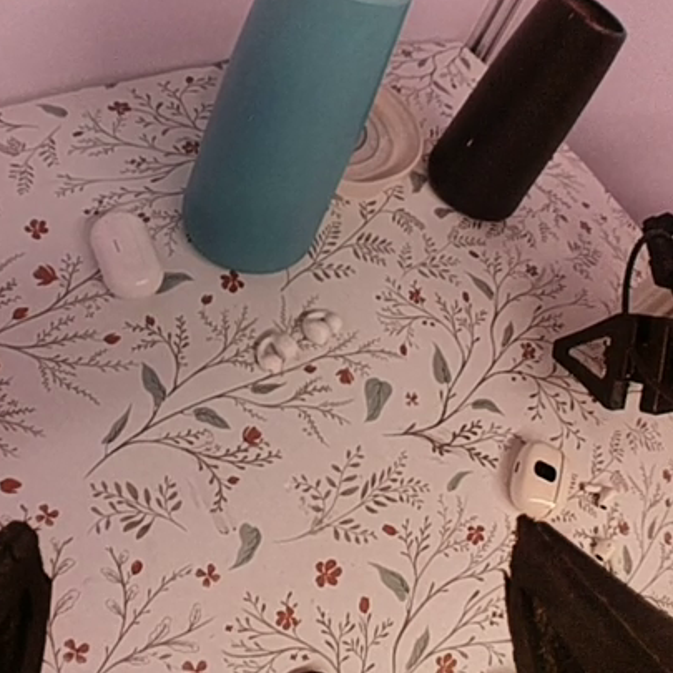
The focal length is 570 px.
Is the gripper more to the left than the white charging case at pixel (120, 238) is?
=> No.
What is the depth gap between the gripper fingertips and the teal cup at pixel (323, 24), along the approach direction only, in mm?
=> Still 205 mm.
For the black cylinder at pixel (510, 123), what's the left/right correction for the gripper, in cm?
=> Should be 18.5 cm right.
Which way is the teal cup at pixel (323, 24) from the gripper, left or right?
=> My answer: right.
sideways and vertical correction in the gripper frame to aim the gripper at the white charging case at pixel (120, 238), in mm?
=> Move the gripper 101 mm left and 46 mm down.
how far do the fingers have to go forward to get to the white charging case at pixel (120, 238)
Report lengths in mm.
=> 268 mm ahead.
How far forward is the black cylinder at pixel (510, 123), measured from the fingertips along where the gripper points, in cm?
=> Close to 36.2 cm.
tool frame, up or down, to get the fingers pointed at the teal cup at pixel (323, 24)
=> In the gripper's own frame, pointing straight at the teal cup at pixel (323, 24) requires the gripper to move up.
